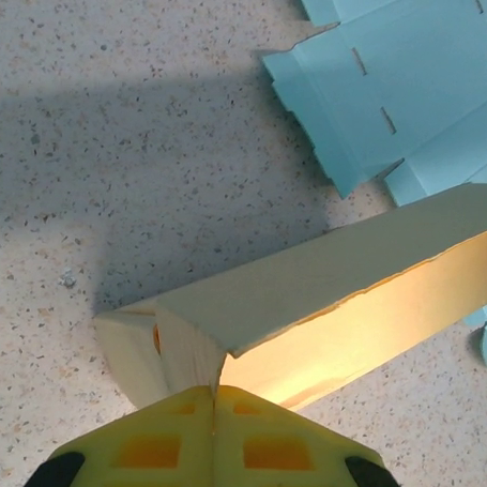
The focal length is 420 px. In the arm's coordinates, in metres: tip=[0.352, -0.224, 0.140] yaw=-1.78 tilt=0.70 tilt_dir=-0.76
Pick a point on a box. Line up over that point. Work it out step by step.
Box: pixel (326, 289)
Spot straight below the gripper: (131, 361)
Error right in the picture ≈ 0.036 m
Error up in the picture ≈ 0.028 m
Picture right, in the arm's axes = (cos(yaw), sin(yaw)) = (cos(-1.78), sin(-1.78)) = (-0.208, -0.978)
Picture up, in the arm's axes = (-sin(yaw), cos(yaw)) = (0.978, -0.208)
Move = error right × picture right + error up × picture up = 0.036 × (-0.208, -0.978) + 0.028 × (0.978, -0.208) = (0.020, -0.041) m
Goal = tip + move = (0.352, -0.224) + (0.020, -0.041) = (0.372, -0.265) m
Distance to move = √(0.020² + (-0.041)²) = 0.046 m
Lined up to begin with (within 0.02 m)? 0.046 ≥ 0.02, so no
